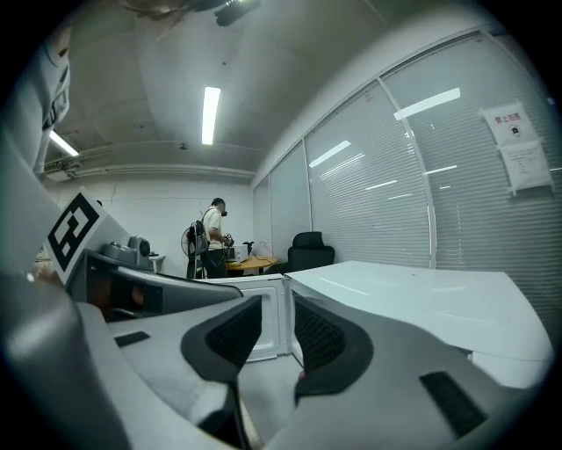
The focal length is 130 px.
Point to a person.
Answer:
[211,246]

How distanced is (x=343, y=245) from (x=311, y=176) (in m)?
0.83

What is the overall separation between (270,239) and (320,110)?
6.626ft

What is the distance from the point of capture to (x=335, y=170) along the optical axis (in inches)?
43.64

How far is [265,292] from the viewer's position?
0.29 m

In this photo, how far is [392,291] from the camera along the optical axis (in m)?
0.16

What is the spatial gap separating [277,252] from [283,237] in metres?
0.33

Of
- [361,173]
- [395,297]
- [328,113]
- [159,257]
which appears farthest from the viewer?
[159,257]

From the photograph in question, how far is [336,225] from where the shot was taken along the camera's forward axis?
112.3 centimetres

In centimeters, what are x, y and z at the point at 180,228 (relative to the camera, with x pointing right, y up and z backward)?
(-229.3, 2.0, -261.0)

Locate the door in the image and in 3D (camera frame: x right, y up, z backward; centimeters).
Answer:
(271, 327), at (-2.4, -25.1, -29.7)

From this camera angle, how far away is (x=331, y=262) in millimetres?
1091

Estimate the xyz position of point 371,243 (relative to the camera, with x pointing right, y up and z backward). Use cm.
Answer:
(65.0, -10.2, -84.9)

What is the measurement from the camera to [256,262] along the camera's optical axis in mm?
1889

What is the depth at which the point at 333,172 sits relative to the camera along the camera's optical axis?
3.700 feet

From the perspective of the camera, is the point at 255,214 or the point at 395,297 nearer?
the point at 395,297

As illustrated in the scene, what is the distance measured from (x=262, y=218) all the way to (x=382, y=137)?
2350 millimetres

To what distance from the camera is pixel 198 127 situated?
192.3 cm

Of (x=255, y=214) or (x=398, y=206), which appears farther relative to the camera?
(x=255, y=214)
